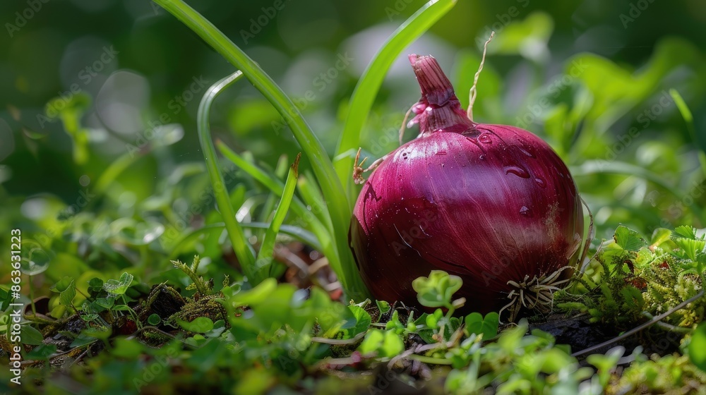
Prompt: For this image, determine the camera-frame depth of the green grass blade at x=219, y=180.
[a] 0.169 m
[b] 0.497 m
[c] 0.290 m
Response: c

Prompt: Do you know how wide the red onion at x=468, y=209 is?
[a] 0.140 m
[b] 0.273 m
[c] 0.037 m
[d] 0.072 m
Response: d

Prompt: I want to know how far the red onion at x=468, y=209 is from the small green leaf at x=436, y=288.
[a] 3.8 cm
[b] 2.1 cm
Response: a

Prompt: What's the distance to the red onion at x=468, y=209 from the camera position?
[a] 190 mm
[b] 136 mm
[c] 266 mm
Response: c

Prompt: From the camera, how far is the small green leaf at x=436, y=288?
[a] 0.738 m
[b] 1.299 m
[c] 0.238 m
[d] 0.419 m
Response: c

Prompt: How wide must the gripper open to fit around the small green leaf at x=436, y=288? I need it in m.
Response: 0.013 m.

